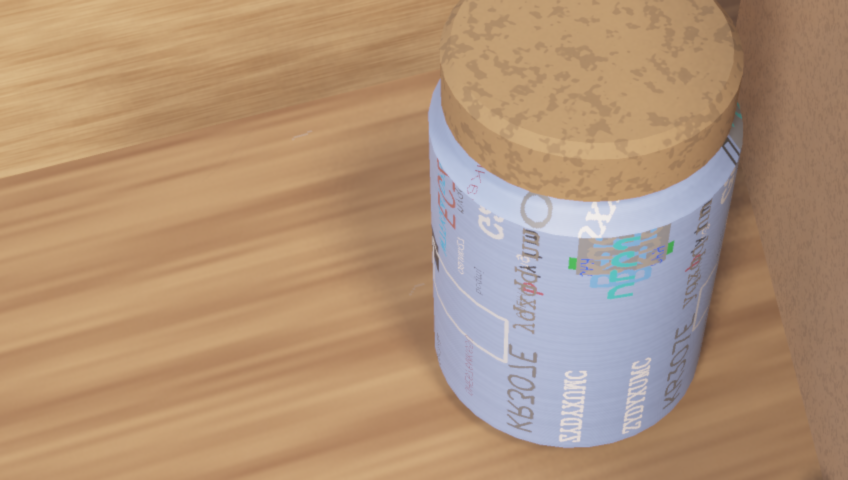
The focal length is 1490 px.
point 432,29 depth (from camera) (mm) ... 890
camera range to the jar at pixel 579,207 (mm) ... 268
point 665,344 z distance from camera (mm) ... 302
